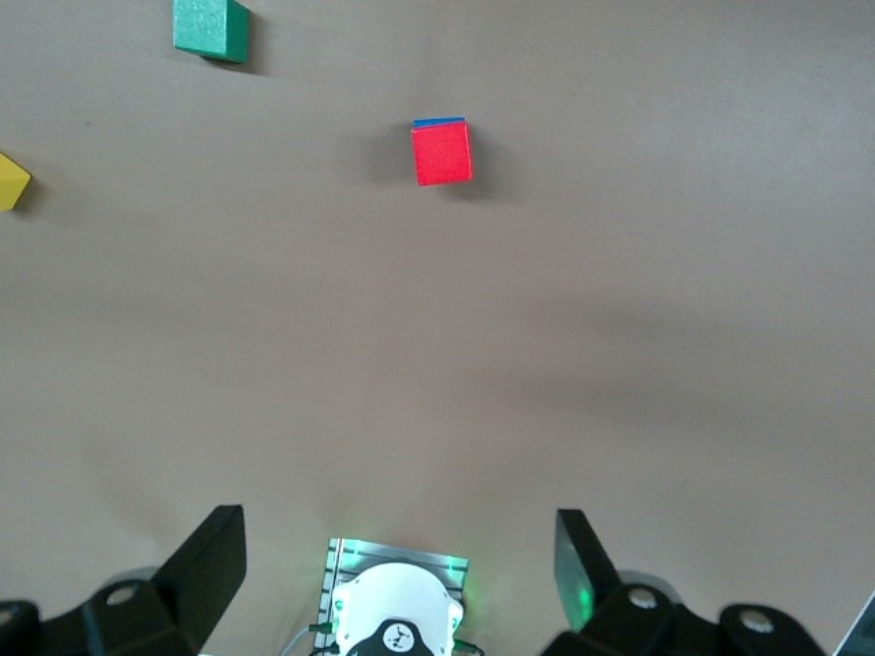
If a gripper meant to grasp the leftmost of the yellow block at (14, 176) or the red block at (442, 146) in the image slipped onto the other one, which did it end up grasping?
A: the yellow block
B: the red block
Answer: B
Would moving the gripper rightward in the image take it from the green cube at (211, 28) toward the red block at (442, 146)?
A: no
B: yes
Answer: B
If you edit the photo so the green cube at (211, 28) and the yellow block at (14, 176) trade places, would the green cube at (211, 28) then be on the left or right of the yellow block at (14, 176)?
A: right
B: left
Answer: B
